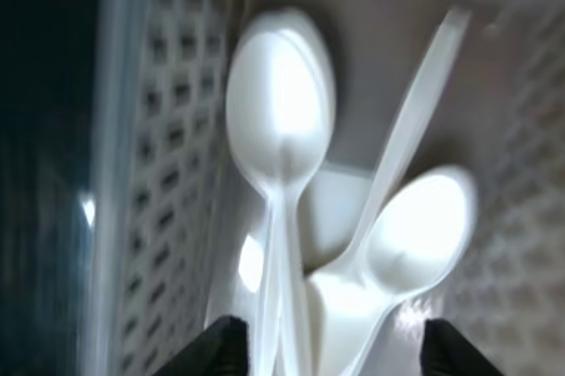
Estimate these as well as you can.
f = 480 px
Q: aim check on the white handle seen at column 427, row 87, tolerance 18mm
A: No
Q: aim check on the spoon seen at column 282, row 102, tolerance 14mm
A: No
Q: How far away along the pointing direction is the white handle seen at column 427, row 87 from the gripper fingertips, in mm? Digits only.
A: 117
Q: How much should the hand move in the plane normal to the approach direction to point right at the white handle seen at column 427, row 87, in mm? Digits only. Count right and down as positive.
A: (37, -25)
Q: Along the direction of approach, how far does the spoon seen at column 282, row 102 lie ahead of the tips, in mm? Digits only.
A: 101
